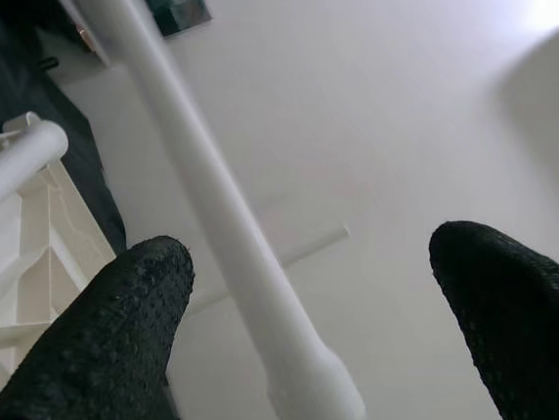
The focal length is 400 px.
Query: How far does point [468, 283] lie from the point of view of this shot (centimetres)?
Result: 8.5
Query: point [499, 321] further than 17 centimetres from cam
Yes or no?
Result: No.
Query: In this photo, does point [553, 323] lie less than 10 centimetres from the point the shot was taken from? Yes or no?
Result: Yes.
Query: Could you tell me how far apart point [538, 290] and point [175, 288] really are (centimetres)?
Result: 7.2
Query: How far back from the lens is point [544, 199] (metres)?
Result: 0.858
